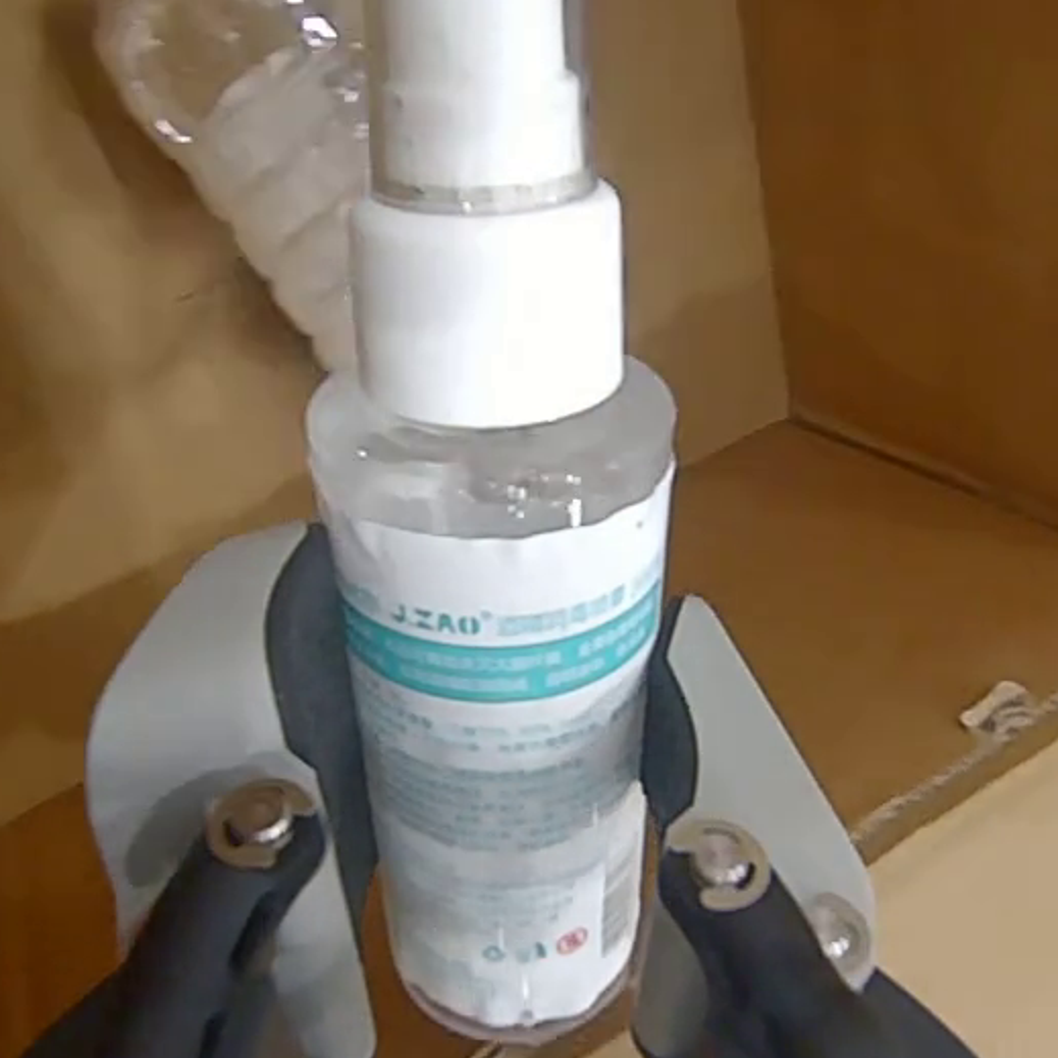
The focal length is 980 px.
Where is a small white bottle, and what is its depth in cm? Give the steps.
Pixel: (490, 461)
Edges: (308, 430), (673, 430)
Span in the image = 673 - 308 = 365 px
Actual span ≈ 3.9 cm
Depth = focal length * actual span / span in the image = 980 * 3.9 / 365 = 10.5 cm
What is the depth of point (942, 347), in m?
0.26
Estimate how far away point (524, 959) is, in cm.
13.3
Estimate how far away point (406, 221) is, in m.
0.09
